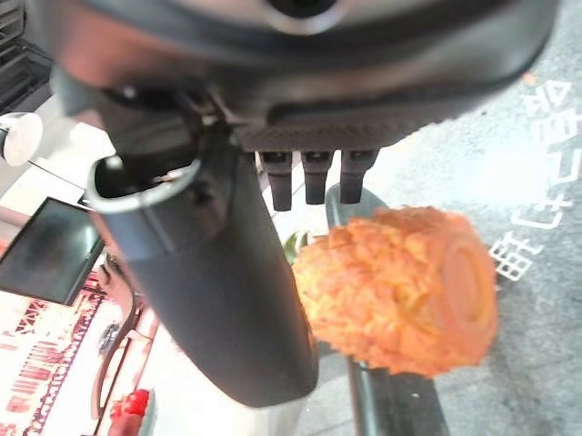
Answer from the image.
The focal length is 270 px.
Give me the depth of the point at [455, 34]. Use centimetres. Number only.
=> 4.2
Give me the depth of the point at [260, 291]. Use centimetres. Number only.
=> 6.7
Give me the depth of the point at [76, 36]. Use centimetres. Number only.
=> 4.0
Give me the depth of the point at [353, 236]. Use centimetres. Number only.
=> 13.9
